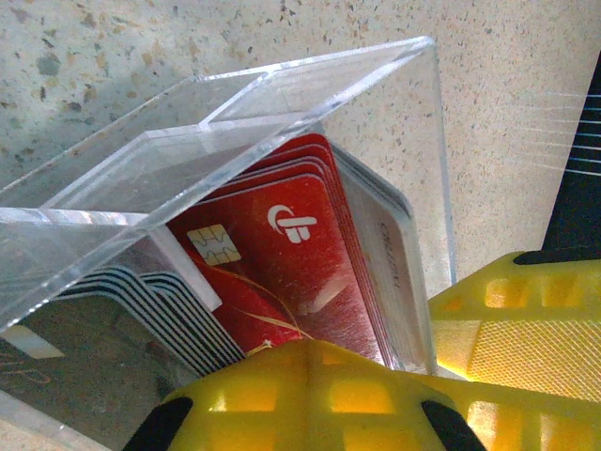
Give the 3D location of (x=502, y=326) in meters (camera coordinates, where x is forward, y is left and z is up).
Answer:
(0.094, -0.052, -0.026)

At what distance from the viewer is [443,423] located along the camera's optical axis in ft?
0.186

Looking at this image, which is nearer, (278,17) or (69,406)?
(69,406)

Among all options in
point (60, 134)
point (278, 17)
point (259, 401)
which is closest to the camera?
point (259, 401)

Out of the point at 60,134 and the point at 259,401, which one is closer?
the point at 259,401

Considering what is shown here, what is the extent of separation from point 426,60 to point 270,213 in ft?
0.546

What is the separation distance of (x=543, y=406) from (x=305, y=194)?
62 millimetres

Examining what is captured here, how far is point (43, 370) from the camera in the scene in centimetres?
6.8

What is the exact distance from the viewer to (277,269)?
8.3 cm

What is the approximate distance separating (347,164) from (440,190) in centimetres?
19.7

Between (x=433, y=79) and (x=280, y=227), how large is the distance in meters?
0.173

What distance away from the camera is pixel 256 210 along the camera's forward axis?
0.073 metres

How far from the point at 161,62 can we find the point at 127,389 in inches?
3.26

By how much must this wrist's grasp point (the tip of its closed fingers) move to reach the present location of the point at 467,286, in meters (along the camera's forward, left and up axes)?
(0.012, -0.047, 0.017)

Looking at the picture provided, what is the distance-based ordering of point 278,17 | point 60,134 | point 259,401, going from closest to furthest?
point 259,401 → point 60,134 → point 278,17

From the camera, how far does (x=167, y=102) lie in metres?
0.104

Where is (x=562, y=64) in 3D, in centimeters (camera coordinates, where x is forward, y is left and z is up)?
(38.6, -28.0, 17.1)

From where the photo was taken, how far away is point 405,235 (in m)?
0.074

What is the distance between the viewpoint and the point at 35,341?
63 millimetres

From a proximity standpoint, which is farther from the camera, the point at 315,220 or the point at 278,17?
the point at 278,17

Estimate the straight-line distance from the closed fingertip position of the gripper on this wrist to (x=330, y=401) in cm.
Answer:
2.9

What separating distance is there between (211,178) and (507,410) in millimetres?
73

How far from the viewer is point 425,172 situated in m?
0.227

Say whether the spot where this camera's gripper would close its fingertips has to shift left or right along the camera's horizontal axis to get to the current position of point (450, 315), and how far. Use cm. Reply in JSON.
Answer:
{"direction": "right", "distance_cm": 4.0}

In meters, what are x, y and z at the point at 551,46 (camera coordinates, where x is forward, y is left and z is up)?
(0.343, -0.238, 0.169)

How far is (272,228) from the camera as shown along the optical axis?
0.248ft

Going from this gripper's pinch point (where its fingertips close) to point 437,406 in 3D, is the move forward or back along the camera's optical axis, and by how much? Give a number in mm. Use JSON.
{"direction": "back", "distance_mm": 32}
